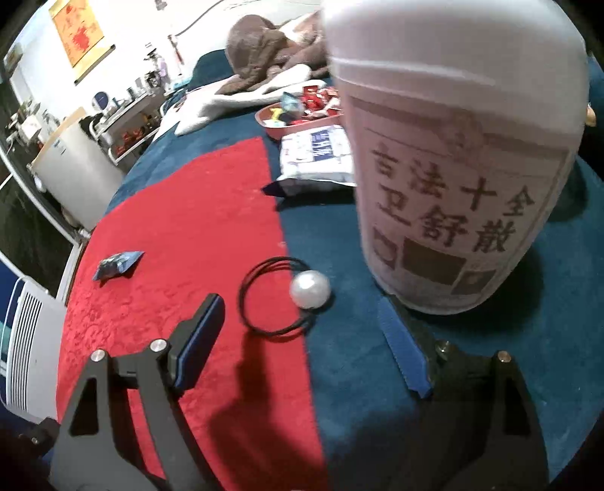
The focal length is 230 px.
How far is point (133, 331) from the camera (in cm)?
16.2
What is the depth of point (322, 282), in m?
0.14
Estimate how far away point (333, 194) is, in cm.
21.1
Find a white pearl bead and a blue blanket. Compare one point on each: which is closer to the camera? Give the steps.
White pearl bead: pixel (309, 289), depth ≈ 14.1 cm
Blue blanket: pixel (349, 363), depth ≈ 11.9 cm
Depths: 11.9 < 14.1
Closer: blue blanket
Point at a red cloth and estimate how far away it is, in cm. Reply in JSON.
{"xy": [202, 226], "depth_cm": 22.8}
